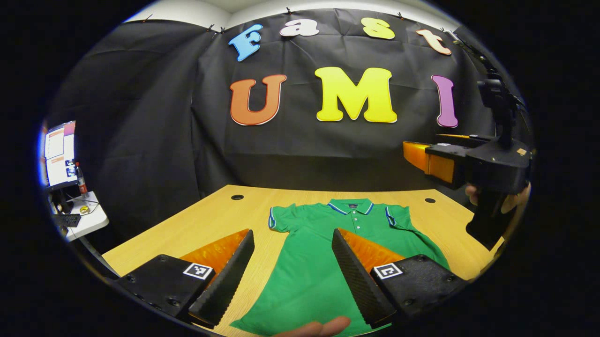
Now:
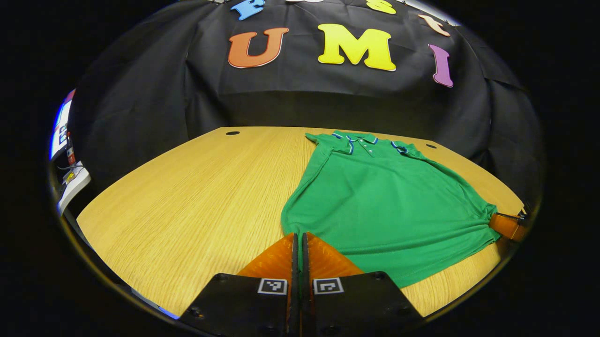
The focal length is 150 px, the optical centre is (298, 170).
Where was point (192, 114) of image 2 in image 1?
[201, 167]
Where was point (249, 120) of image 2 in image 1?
[254, 180]
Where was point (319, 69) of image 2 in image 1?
[318, 128]
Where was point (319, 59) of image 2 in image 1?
[318, 116]
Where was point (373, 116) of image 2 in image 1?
[375, 175]
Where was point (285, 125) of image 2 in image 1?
[287, 187]
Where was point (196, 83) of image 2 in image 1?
[202, 136]
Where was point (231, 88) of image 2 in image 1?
[236, 148]
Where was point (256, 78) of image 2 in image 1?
[258, 139]
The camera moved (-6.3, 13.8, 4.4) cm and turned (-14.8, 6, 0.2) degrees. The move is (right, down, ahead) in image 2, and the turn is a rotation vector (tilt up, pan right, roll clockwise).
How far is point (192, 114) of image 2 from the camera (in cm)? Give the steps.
Match in image 1: (201, 167)
Lens distortion: too large to triangulate
Depth by eye ≈ 58.5 cm
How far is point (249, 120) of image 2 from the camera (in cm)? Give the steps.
Match in image 1: (254, 180)
Lens distortion: too large to triangulate
Depth by eye ≈ 62.1 cm
